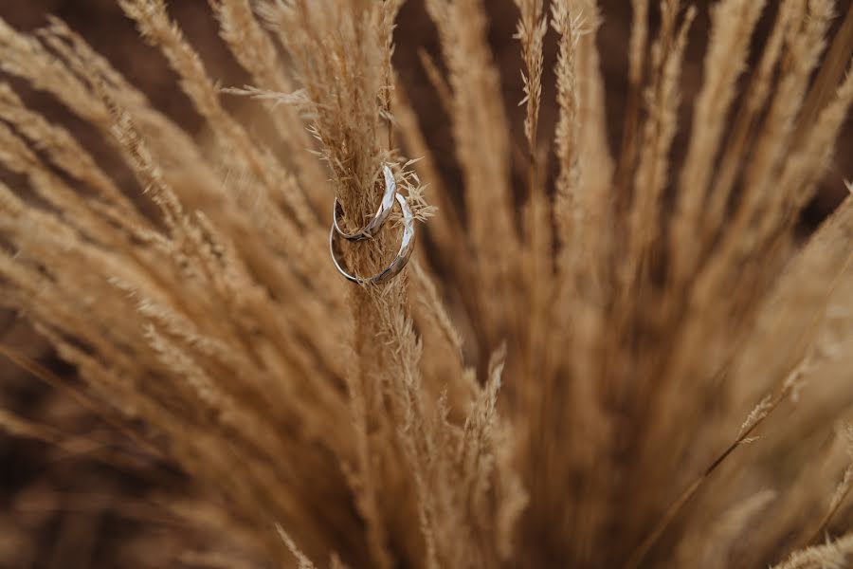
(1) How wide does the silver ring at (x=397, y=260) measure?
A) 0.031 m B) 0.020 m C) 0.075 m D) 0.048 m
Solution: B
